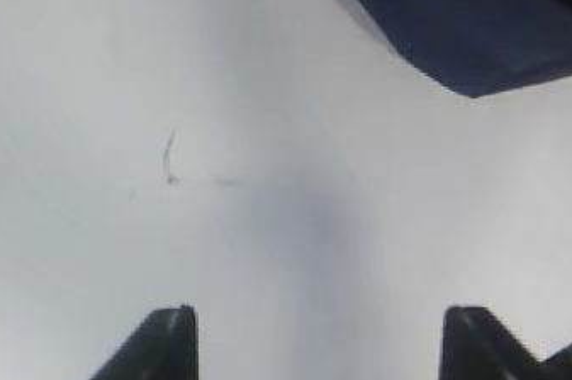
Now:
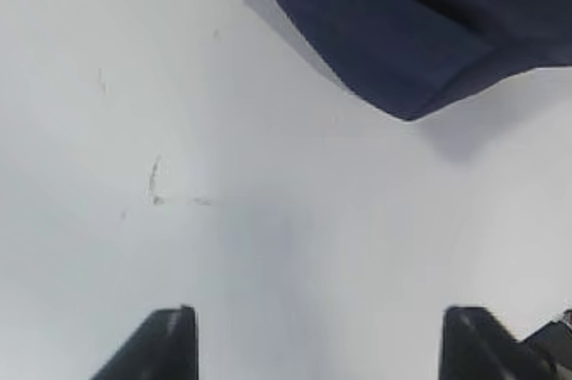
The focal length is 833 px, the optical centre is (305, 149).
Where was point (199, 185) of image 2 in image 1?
[220, 163]
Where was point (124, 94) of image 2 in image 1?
[135, 52]
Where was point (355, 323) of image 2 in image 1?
[390, 320]
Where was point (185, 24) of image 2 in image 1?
out of view
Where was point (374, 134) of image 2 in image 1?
[424, 108]
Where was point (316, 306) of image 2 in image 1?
[347, 301]
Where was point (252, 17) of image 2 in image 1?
out of view
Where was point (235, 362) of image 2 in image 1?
[254, 361]
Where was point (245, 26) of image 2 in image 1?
out of view
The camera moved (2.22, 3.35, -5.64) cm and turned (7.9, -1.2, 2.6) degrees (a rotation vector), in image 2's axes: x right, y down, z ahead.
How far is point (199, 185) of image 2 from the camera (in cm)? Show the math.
Same point in image 1: (220, 163)
Lens distortion: small
Corrected for the turn = (220, 163) rotated by (-7.9, 1.2, -2.6) degrees = (240, 282)
Shift in y = 282 - 185 = 97 px
Pixels from centre = 282 - 149 = 133 px
Depth = (focal length × move down - pixels from centre × move ahead) / shift = (833 × 3.35 - 133 × (-5.64)) / 97 = (2790.55 - (-750.12)) / 97 = 3540.67 / 97 = 36.5 cm
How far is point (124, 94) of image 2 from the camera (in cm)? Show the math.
Same point in image 1: (135, 52)
Lens distortion: small
Corrected for the turn = (135, 52) rotated by (-7.9, 1.2, -2.6) degrees = (152, 175)
Shift in y = 175 - 94 = 81 px
Pixels from centre = 175 - 149 = 26 px
Depth = (focal length × move down - pixels from centre × move ahead) / shift = (833 × 3.35 - 26 × (-5.64)) / 81 = (2790.55 - (-146.64)) / 81 = 2937.19 / 81 = 36.3 cm
